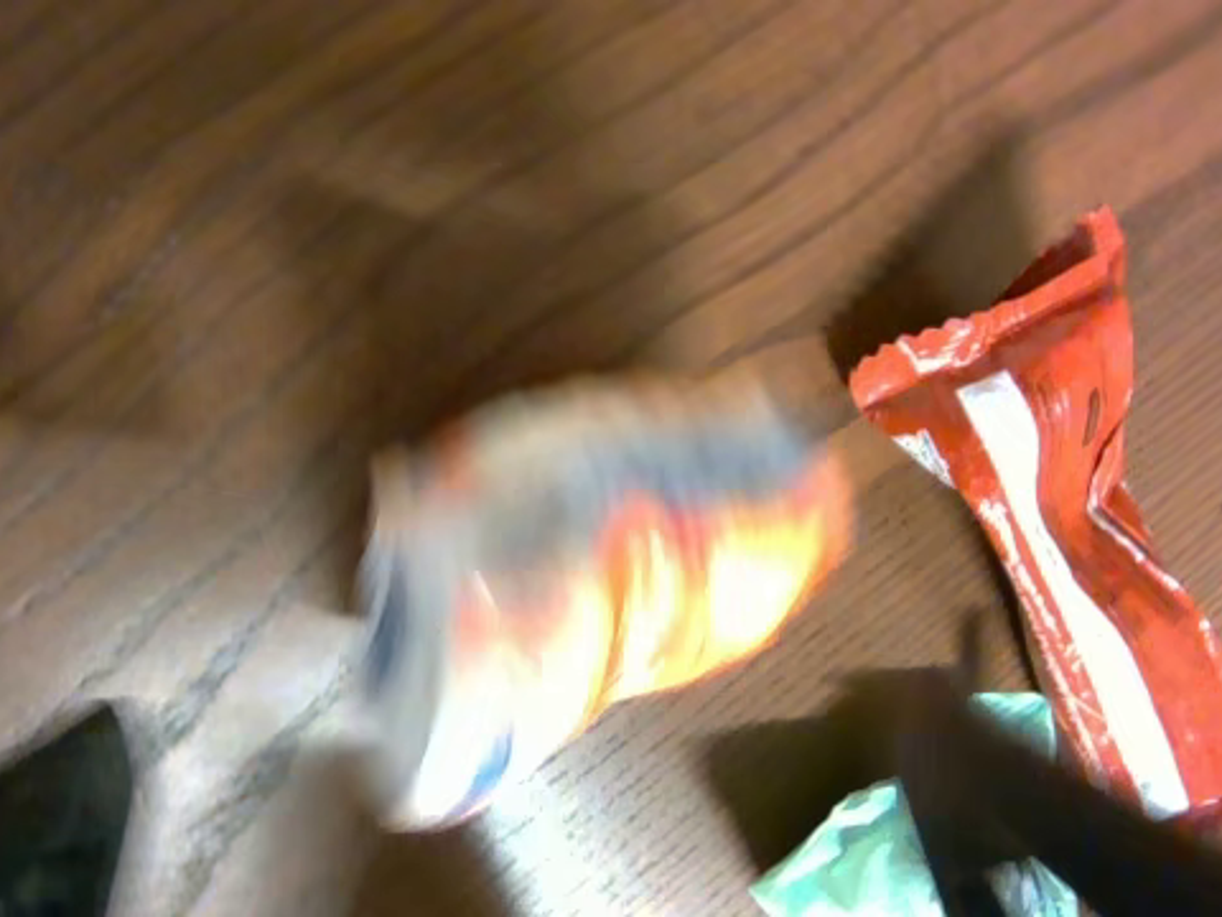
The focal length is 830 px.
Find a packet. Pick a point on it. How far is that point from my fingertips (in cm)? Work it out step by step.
Where the fingertips would meet: at (492, 758), depth ≈ 9.5 cm
Packet: at (612, 526), depth ≈ 13.0 cm
Ahead = object depth - fingertip depth = 13.0 - 9.5 = 3.5 cm
Right of the fingertips ≈ 1.9 cm
Down from the fingertips ≈ -2.4 cm
Total distance = √(ahead² + right² + down²) = √(3.5² + 1.9² + (-2.4)²) = 4.6 cm
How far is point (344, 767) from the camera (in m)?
0.16
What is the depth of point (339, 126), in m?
0.13
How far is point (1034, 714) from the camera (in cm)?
18.7
